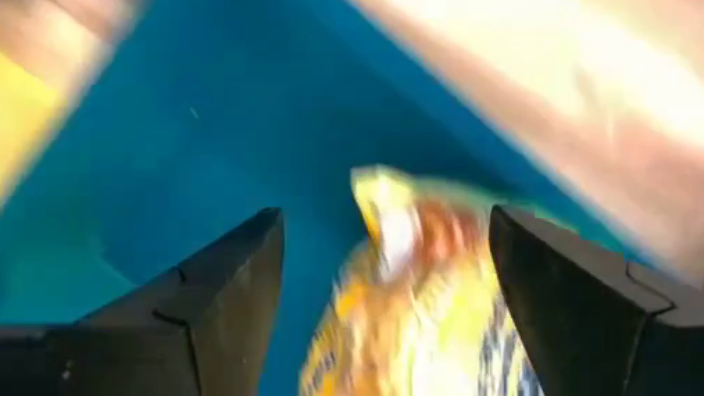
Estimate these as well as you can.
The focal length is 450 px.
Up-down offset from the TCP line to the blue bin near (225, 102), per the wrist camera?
Up: 3 mm
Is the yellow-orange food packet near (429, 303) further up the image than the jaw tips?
No
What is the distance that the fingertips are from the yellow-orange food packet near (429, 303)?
Around 67 mm
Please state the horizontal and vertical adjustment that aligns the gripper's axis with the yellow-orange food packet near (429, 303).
Right: 17 mm, down: 52 mm
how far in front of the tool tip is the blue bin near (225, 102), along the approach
Around 117 mm
